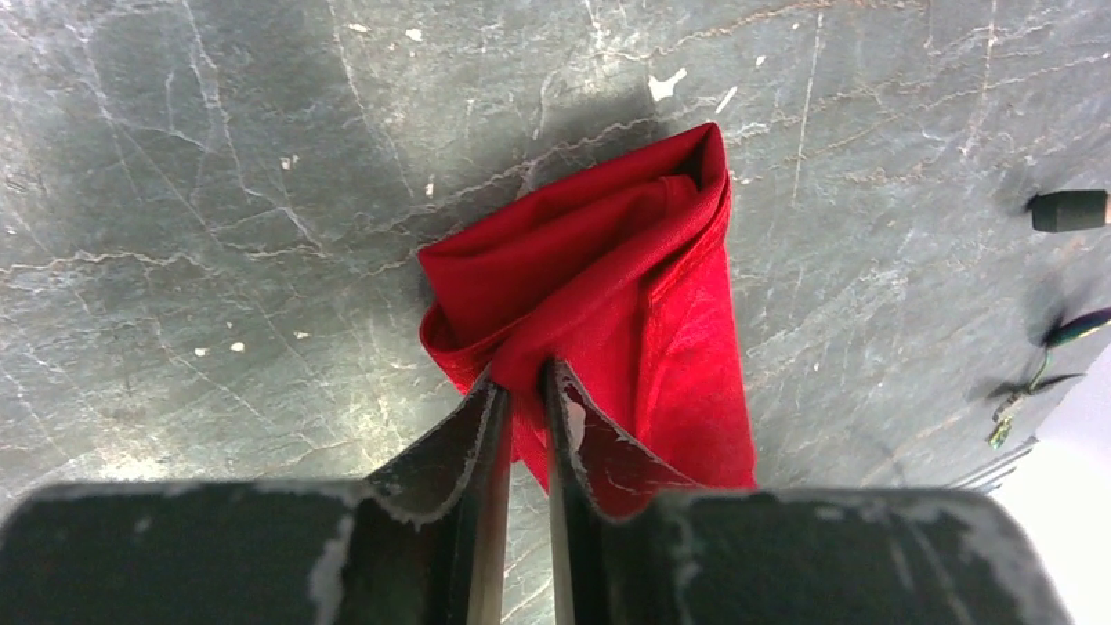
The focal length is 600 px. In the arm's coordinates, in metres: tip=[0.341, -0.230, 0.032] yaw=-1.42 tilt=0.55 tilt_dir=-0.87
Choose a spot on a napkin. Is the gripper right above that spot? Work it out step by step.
Napkin: pixel (616, 282)
Going straight down, the gripper lands at: (490, 325)
Gap right in the picture ≈ 0.025 m
Gap up in the picture ≈ 0.018 m
Picture right, in the arm's axes = (cos(yaw), sin(yaw)) = (cos(-1.42), sin(-1.42)) = (0.150, -0.989)
Picture up, in the arm's axes = (-sin(yaw), cos(yaw)) = (0.989, 0.150)
Move = gap right × picture right + gap up × picture up = 0.025 × (0.150, -0.989) + 0.018 × (0.989, 0.150) = (0.022, -0.022) m
Goal = tip + move = (0.341, -0.230) + (0.022, -0.022) = (0.363, -0.252) m
Distance to move = √(0.022² + (-0.022)²) = 0.031 m
Lined up (within 0.02 m)? 0.031 ≥ 0.02, so no
